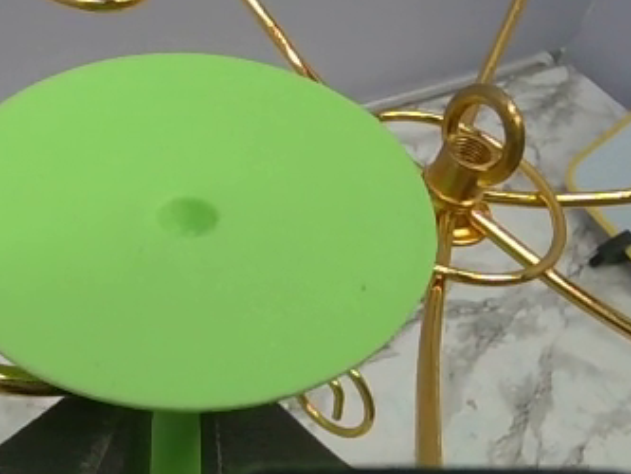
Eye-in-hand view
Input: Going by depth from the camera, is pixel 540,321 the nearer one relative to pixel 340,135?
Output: no
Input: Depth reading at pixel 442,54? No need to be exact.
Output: 803 mm
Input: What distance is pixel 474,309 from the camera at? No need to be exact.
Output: 611 mm
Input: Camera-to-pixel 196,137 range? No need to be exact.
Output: 117 mm
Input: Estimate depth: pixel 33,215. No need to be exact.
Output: 101 mm
